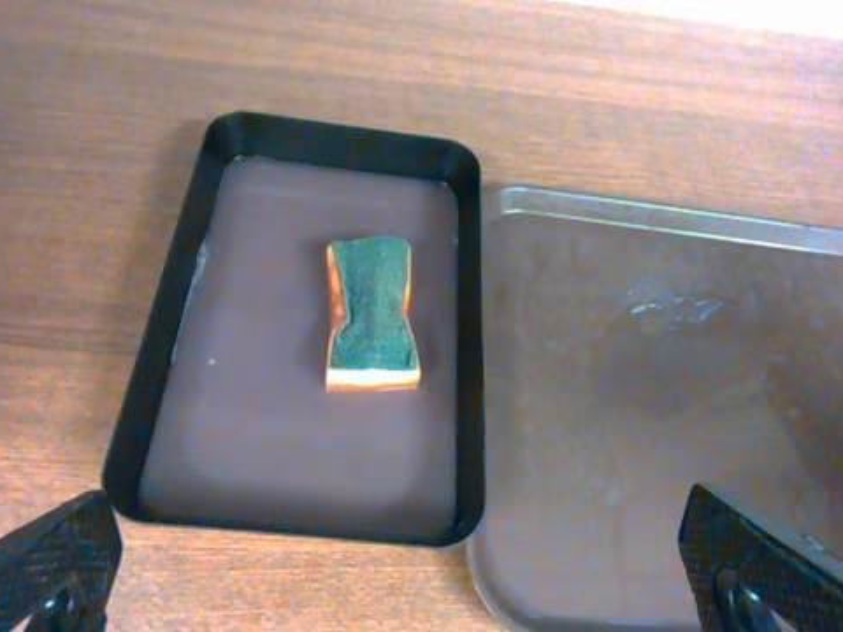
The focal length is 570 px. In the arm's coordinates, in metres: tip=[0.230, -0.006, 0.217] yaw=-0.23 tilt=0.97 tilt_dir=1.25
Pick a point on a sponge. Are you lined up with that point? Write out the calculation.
Sponge: pixel (373, 348)
Spot straight below the gripper: (342, 596)
Error right in the image ≈ 0.009 m
Error up in the image ≈ 0.128 m
Image right, in the arm's axes = (cos(yaw), sin(yaw)) = (cos(-0.23), sin(-0.23)) = (0.974, -0.228)
Image up, in the arm's axes = (-sin(yaw), cos(yaw)) = (0.228, 0.974)
Move = error right × image right + error up × image up = 0.009 × (0.974, -0.228) + 0.128 × (0.228, 0.974) = (0.038, 0.123) m
New position = tip + move = (0.230, -0.006) + (0.038, 0.123) = (0.268, 0.117) m
Length of the move = √(0.038² + 0.123²) = 0.129 m
Lined up (within 0.02 m)? 0.129 ≥ 0.02, so no
